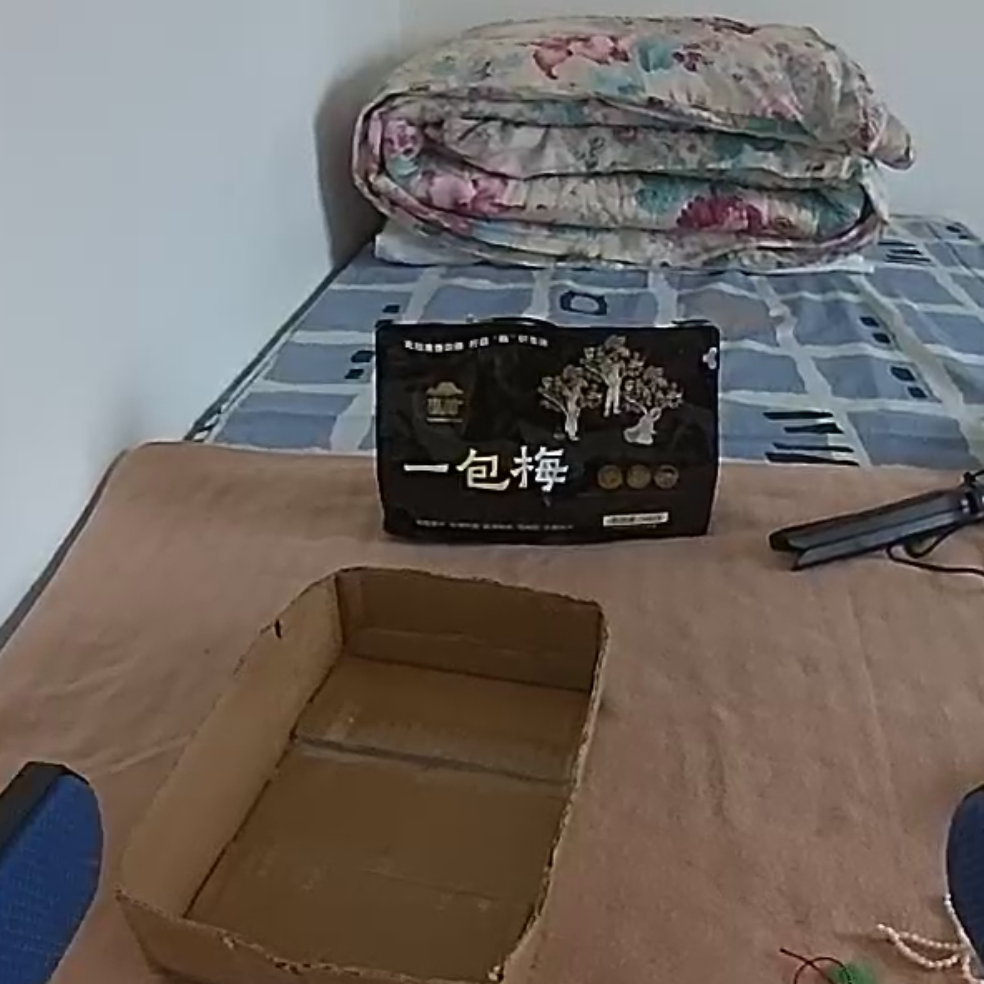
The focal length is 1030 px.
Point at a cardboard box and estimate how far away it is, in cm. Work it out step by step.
Pixel: (348, 851)
Edges: (188, 744), (560, 838)
Apparent span = √((560 - 188)² + (838 - 744)²) = 384 px
True span ≈ 18.2 cm
Depth = focal length × true span / apparent span = 1030 × 18.2 / 384 = 48.8 cm
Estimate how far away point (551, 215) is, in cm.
131.4
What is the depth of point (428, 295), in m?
1.254
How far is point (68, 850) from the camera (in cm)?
10.2
